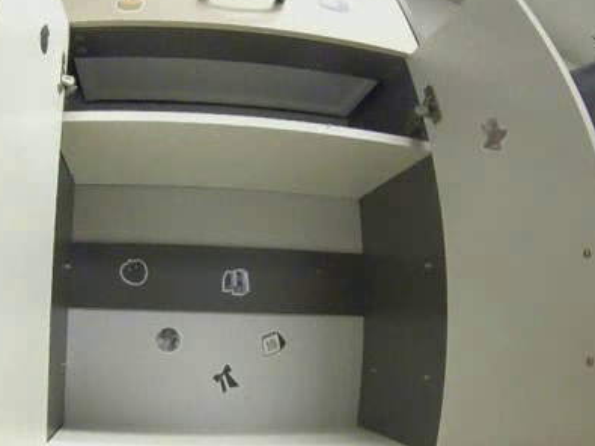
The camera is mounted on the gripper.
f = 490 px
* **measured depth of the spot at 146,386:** 691 mm
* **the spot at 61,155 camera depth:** 605 mm
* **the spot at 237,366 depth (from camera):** 751 mm
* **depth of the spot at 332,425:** 778 mm
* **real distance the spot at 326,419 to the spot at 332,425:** 19 mm
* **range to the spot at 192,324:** 743 mm
